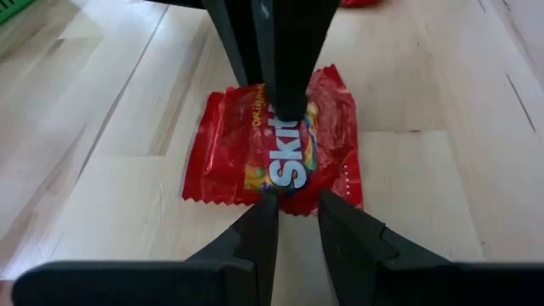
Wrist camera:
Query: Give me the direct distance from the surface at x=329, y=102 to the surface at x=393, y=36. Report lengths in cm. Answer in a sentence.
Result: Measured in 3D, the distance from the surface at x=329, y=102 to the surface at x=393, y=36 is 6.3 cm.
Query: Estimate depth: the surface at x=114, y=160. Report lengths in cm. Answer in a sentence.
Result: The image puts the surface at x=114, y=160 at a depth of 12.7 cm.
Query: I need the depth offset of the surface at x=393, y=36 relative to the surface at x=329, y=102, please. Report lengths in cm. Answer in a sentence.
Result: The depth of the surface at x=393, y=36 minus the depth of the surface at x=329, y=102 comes out to 2.9 cm.
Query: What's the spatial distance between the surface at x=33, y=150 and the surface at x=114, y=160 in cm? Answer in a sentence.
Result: Between the surface at x=33, y=150 and the surface at x=114, y=160, the distance is 5.0 cm.
